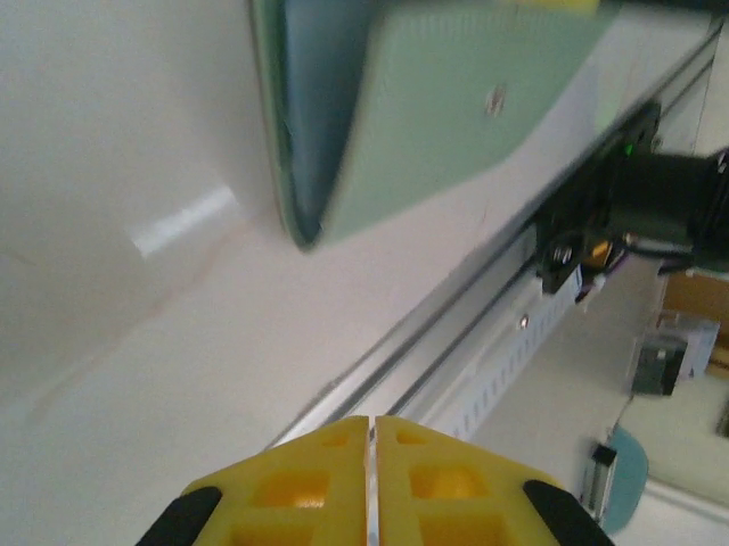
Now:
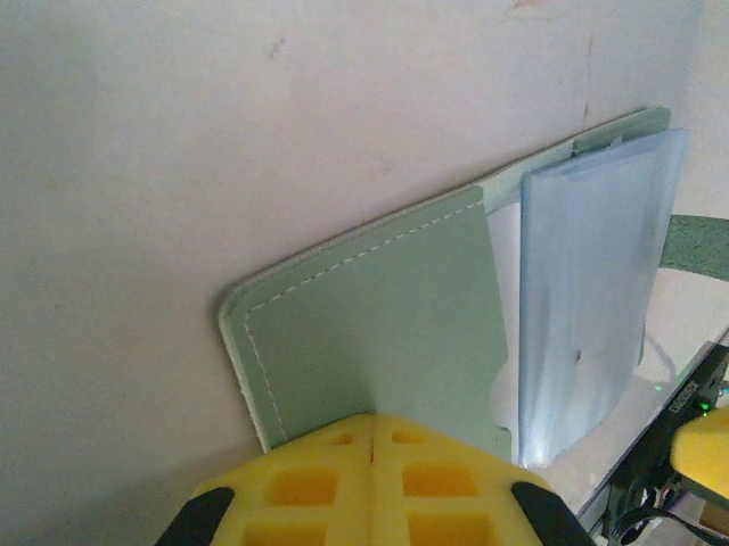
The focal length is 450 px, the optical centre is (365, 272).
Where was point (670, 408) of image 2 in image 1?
[597, 154]
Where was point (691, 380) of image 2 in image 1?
[621, 132]
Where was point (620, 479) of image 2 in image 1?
[546, 215]
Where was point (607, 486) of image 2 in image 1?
[531, 226]
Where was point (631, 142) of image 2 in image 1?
out of view
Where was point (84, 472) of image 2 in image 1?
out of view
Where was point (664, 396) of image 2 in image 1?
[588, 139]
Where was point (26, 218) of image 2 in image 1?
out of view
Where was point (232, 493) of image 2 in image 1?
on the gripper
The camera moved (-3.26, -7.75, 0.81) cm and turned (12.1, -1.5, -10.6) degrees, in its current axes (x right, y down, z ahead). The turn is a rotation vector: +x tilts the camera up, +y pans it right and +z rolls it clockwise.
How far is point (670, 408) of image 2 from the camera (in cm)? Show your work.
In image 1: (597, 154)
Lens distortion: small
With the camera's turn undone = (597, 154) rotated by (-12.1, 1.5, 10.6) degrees = (616, 295)
Shift in y = 295 - 408 = -113 px
Pixels from centre = 295 - 272 = 23 px
Depth = (focal length × move down - pixels from centre × move ahead) / shift = (450 × (-7.75) - 23 × 0.81) / (-113) = (-3487.5 - 18.63) / (-113) = -3506.13 / (-113) = 31.0 cm
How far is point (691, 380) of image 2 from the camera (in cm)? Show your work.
In image 1: (621, 132)
Lens distortion: small
With the camera's turn undone = (621, 132) rotated by (-12.1, 1.5, 10.6) degrees = (641, 278)
Shift in y = 278 - 380 = -102 px
Pixels from centre = 278 - 272 = 6 px
Depth = (focal length × move down - pixels from centre × move ahead) / shift = (450 × (-7.75) - 6 × 0.81) / (-102) = (-3487.5 - 4.86) / (-102) = -3492.36 / (-102) = 34.2 cm
